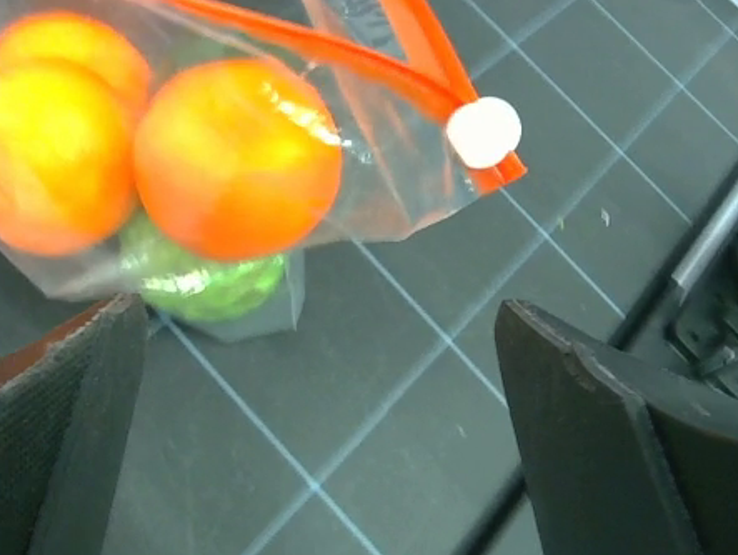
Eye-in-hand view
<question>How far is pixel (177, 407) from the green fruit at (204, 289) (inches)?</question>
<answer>2.8 inches</answer>
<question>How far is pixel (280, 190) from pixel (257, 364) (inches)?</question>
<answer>5.6 inches</answer>
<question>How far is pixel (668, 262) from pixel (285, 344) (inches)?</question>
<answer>10.7 inches</answer>
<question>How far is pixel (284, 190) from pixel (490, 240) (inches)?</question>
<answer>8.7 inches</answer>
